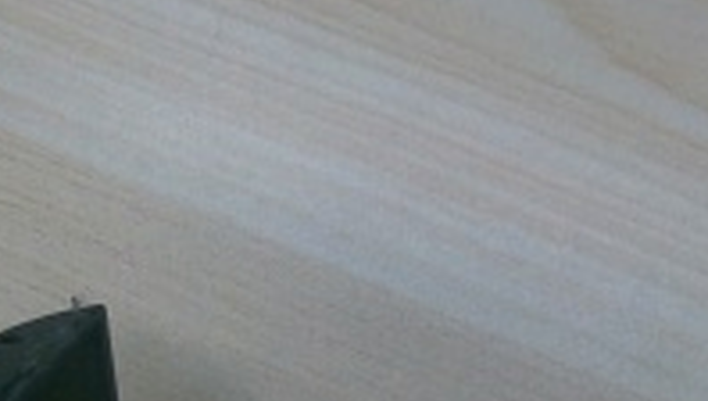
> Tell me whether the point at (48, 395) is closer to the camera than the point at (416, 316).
Yes
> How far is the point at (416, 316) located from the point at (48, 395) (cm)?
5.0 centimeters
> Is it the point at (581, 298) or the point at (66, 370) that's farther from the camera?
The point at (581, 298)
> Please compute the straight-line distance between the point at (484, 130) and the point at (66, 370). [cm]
7.2 centimeters
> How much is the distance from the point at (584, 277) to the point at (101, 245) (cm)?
6.9 centimeters
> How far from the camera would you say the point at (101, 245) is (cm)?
11.5 centimeters
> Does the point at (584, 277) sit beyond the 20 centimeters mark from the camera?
No
